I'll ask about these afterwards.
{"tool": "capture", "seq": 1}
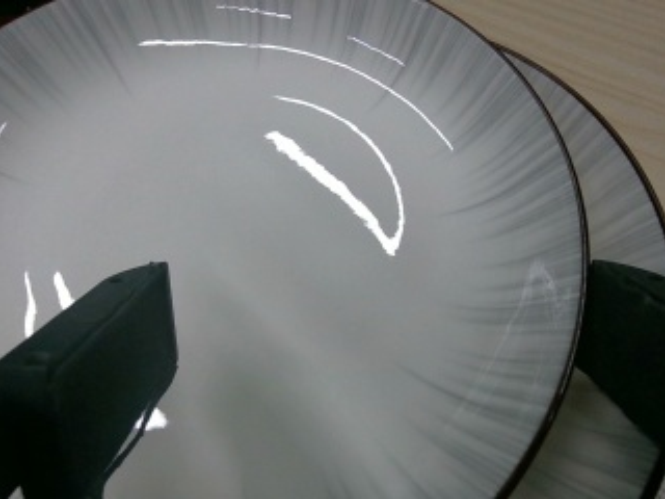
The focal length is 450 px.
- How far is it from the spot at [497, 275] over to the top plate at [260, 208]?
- 8.3 cm
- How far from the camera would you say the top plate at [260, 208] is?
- 15.9 cm
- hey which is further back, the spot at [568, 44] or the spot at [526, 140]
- The spot at [568, 44]
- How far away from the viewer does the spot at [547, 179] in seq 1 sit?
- 11.0 cm
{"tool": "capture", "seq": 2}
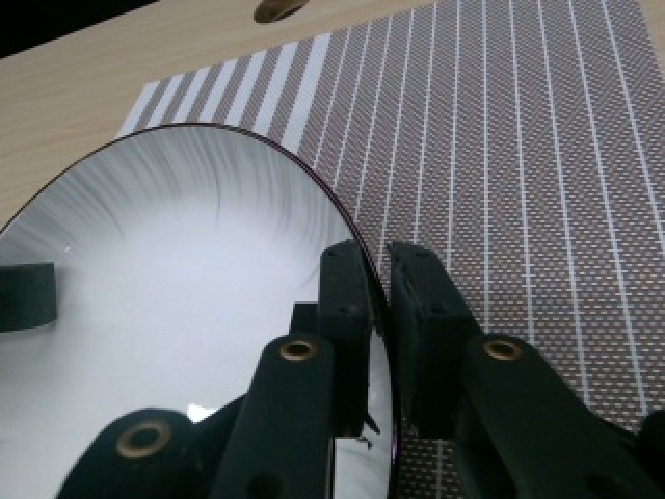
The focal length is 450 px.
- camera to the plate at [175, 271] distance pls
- 17.0 cm
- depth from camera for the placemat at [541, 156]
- 16.8 cm
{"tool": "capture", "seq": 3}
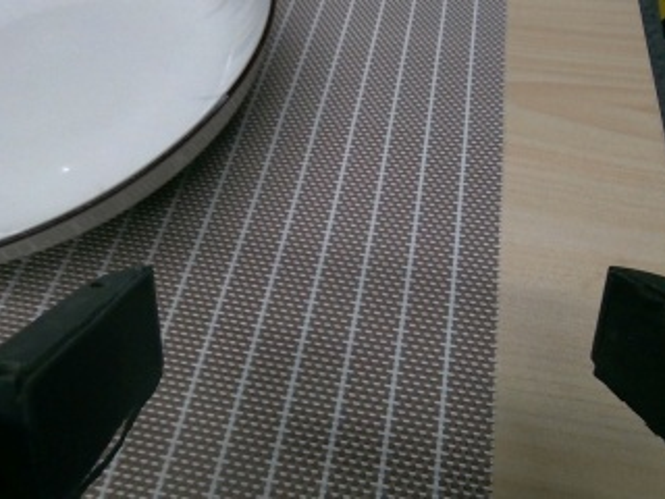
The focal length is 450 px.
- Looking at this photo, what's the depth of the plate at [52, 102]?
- 16.9 cm
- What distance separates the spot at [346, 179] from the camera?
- 14.7 cm
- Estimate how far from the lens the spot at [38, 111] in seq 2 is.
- 38.6 cm
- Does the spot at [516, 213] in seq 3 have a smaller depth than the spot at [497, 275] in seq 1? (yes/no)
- No
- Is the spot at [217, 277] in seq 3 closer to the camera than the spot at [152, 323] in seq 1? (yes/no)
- No
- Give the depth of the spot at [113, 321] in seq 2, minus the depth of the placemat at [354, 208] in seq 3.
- 3.6 cm
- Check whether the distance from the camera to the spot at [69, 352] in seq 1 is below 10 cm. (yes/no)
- Yes
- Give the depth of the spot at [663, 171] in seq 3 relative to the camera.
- 14.4 cm
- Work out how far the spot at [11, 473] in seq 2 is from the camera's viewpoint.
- 16.3 cm
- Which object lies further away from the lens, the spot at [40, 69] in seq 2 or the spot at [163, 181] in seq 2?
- The spot at [40, 69] in seq 2
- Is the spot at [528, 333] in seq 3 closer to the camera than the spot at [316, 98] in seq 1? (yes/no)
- Yes
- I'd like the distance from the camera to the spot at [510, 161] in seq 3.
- 14.8 cm
